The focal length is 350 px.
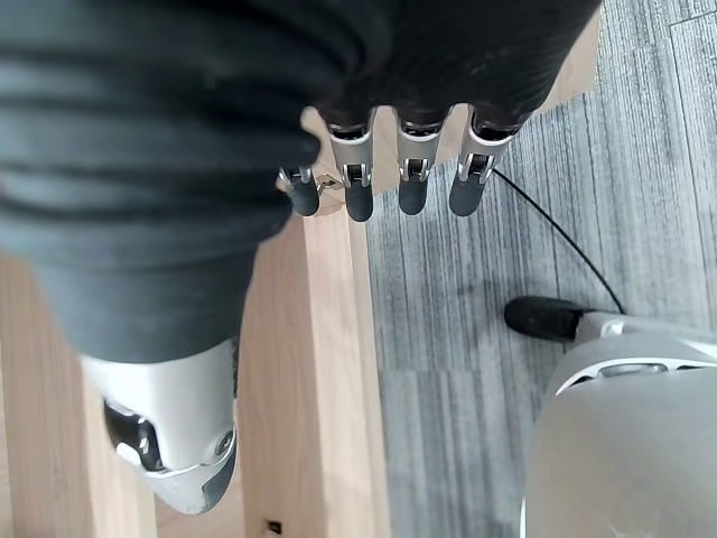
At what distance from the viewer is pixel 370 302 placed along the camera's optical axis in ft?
2.418

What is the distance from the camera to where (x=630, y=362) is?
0.172 metres

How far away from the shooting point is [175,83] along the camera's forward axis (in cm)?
3.9

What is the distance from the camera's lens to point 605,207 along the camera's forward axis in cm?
54.4

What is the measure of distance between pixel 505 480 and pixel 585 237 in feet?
1.390

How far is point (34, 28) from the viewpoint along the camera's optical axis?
0.108 ft

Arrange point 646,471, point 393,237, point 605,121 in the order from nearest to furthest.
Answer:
point 646,471
point 605,121
point 393,237

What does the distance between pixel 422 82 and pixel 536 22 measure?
21 millimetres

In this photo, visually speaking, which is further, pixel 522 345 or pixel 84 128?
pixel 522 345

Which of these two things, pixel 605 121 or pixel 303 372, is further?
pixel 303 372

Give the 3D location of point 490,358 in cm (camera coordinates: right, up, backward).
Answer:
(25.8, -12.6, -62.3)

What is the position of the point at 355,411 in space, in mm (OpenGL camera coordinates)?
(25, -241, -680)

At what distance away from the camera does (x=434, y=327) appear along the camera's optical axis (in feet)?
2.210

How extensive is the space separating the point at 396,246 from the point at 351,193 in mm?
567

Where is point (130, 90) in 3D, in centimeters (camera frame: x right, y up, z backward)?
(-2.2, 2.1, -3.7)

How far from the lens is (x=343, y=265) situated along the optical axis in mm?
697

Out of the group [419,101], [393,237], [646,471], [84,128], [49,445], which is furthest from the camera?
[393,237]

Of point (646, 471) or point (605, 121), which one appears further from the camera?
point (605, 121)

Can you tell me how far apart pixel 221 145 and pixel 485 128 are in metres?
0.096

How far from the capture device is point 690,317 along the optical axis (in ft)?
1.618

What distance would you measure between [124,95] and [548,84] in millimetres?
87

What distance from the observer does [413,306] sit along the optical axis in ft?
2.279

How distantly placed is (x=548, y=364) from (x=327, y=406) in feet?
1.322
